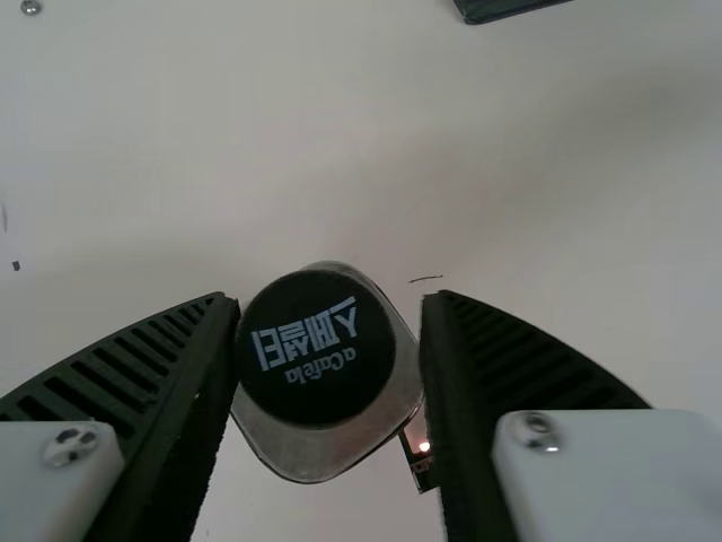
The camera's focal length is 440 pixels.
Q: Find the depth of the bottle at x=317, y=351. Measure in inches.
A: 4.1
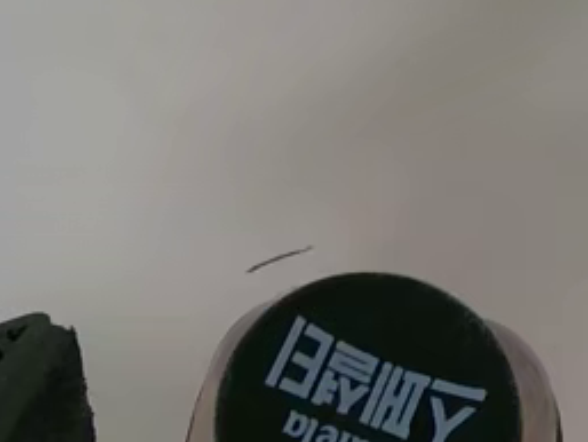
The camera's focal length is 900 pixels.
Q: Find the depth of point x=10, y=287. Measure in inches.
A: 12.0
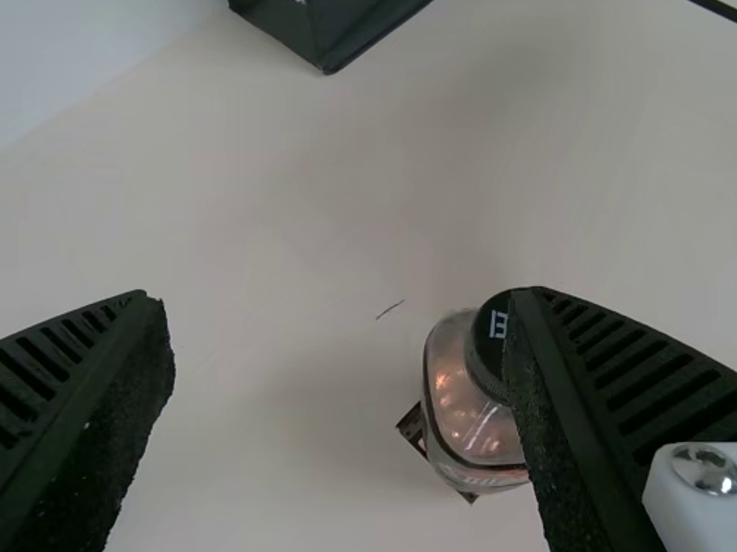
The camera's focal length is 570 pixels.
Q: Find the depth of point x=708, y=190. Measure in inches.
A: 16.0
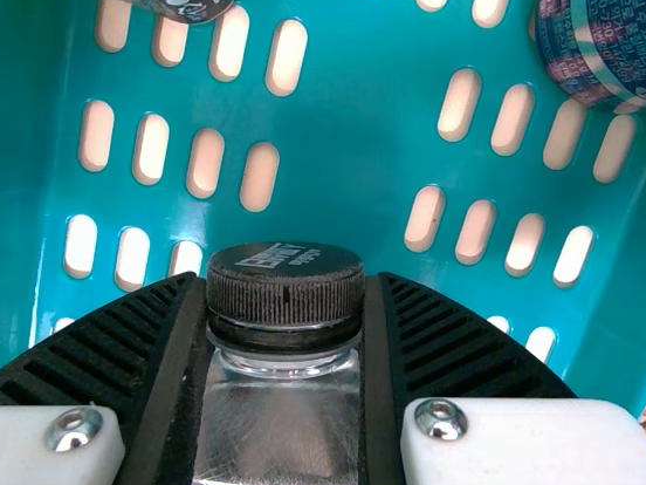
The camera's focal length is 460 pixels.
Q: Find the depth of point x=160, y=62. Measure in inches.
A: 5.5
